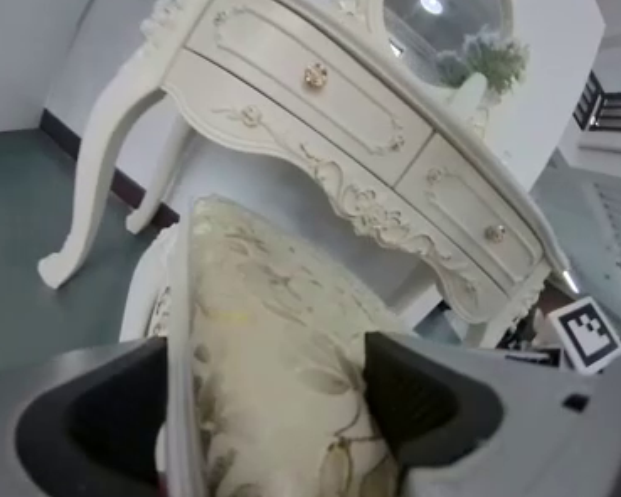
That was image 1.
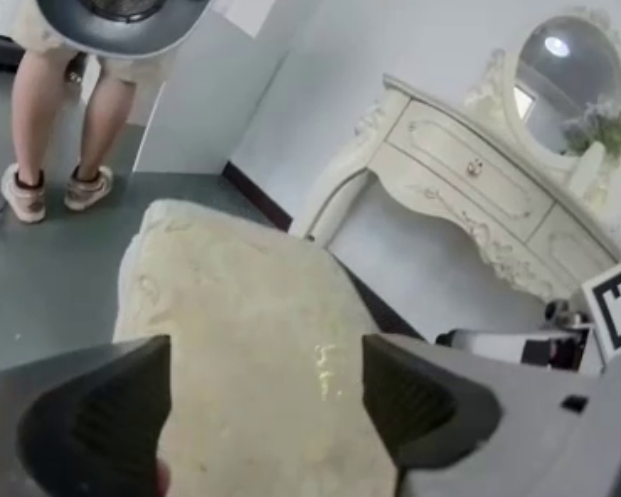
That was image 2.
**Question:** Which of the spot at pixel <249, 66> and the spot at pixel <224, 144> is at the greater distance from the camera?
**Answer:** spot at pixel <224, 144>

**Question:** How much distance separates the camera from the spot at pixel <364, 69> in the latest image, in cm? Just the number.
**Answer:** 95.5

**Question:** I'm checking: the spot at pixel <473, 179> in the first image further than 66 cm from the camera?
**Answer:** No

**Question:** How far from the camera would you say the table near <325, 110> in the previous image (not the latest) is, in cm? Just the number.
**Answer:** 33.2

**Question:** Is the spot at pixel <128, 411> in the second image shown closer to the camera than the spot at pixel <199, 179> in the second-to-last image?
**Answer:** Yes

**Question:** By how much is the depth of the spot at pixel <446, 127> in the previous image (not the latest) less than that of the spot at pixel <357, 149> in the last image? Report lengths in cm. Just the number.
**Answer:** 24.2

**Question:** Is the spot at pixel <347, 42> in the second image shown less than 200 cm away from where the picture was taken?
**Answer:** Yes

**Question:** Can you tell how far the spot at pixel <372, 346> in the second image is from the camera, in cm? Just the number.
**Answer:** 8.9

